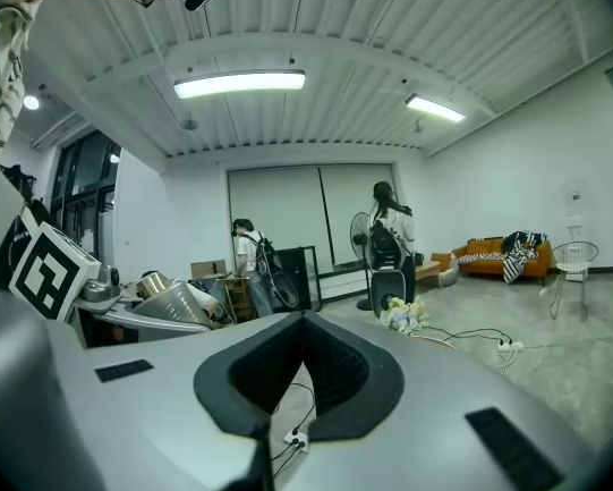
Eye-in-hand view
| depth reading for pixel <162, 103> | 123 cm |
| depth reading for pixel <175, 159> | 247 cm |
| larger camera distance pixel <401, 82> or pixel <357, 287> | pixel <357, 287> |
| pixel <366, 319> to pixel <375, 175> dist | 289 cm |
